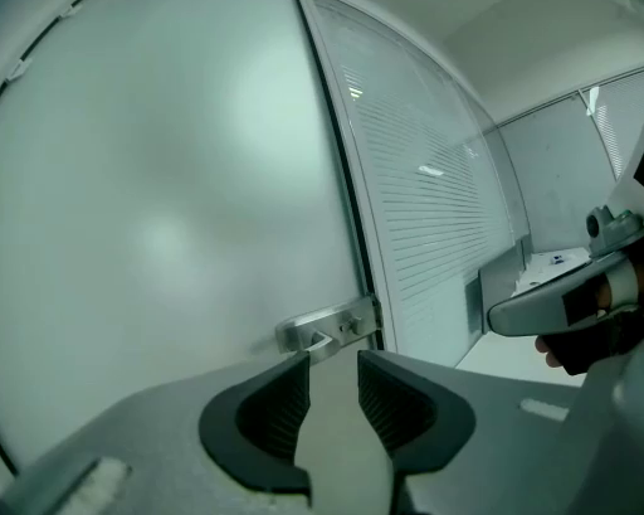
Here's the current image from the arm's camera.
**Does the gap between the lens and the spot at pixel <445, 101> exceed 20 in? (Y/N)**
Y

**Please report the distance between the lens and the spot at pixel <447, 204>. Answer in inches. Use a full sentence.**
Relative to the camera, the spot at pixel <447, 204> sits at a depth of 20.6 in.

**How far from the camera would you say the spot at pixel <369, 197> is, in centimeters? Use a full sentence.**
The camera sees the spot at pixel <369, 197> at a depth of 34.4 cm.

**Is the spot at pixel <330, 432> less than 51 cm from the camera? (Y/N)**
Y

